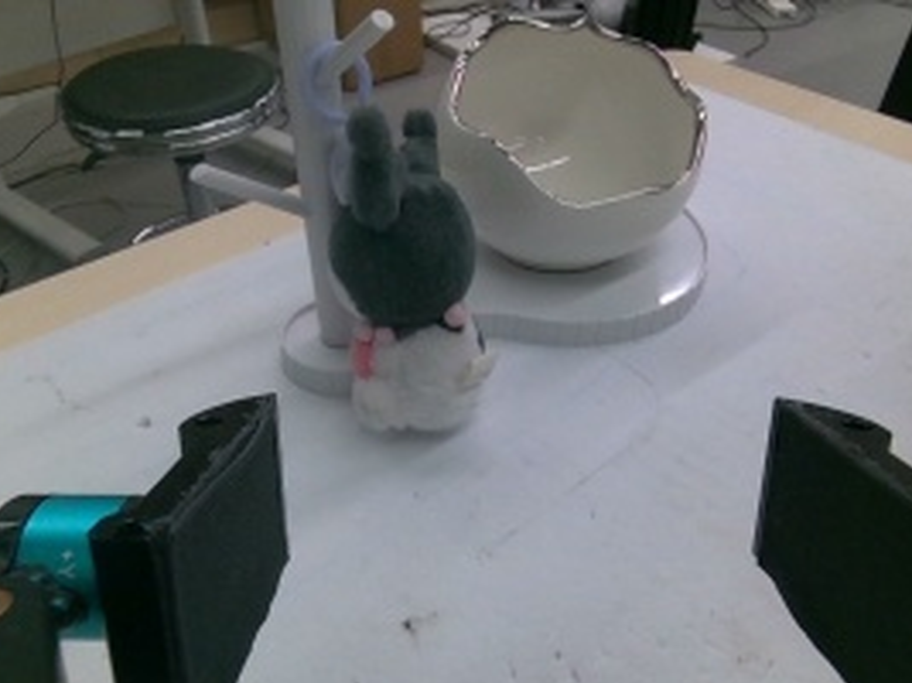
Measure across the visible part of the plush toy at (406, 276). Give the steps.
Actual span ≈ 12.1 cm
Endpoints: (381, 115), (431, 428)
Span in pixels = √((431 - 381)² + (428 - 115)²) = 317 px
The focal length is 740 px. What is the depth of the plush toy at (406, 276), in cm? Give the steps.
Depth = focal length × actual span / span in pixels = 740 × 12.1 / 317 = 28.2 cm
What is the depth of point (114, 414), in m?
0.329
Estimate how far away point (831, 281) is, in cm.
40.8
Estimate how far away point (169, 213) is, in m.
1.691
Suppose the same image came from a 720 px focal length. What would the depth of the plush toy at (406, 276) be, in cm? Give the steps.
Depth = focal length × actual span / span in pixels = 720 × 12.1 / 317 = 27.5 cm
